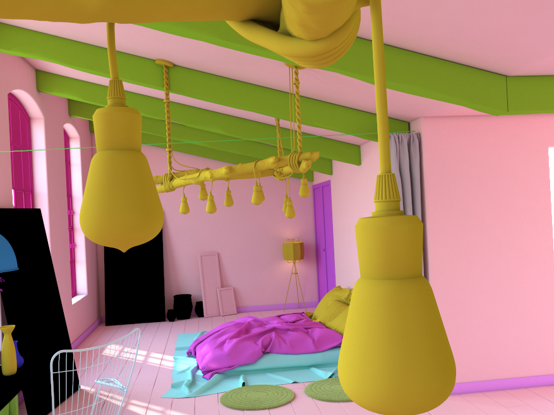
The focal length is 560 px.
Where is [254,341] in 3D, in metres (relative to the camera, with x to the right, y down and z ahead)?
(-0.29, 1.73, 7.21)

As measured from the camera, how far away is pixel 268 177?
11748mm

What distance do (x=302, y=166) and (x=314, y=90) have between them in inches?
47.7

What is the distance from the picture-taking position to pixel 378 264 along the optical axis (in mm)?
471

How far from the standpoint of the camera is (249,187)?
38.4 ft

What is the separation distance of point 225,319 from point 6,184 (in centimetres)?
563

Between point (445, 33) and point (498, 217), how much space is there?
2.90 m

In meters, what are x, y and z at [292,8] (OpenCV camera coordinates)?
(0.02, -0.20, 0.58)

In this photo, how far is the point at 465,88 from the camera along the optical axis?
13.7ft

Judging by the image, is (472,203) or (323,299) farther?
(323,299)

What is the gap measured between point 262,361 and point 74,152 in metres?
5.59

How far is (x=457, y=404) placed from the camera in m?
5.56

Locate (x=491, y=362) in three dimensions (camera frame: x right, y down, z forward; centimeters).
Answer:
(228, 165, 594)

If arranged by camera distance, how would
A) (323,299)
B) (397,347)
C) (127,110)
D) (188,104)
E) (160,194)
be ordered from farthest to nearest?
(160,194), (323,299), (188,104), (127,110), (397,347)

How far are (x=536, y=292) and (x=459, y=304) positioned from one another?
0.88 meters

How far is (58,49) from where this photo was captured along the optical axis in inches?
227

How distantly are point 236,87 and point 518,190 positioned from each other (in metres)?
3.22

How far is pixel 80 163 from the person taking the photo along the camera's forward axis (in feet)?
33.7

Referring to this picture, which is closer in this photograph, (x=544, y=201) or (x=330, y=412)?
(x=330, y=412)

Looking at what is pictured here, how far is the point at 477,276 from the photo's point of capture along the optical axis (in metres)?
5.94

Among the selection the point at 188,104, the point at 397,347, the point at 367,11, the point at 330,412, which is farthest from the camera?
the point at 188,104

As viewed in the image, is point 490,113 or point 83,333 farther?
point 83,333

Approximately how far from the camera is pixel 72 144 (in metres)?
10.2
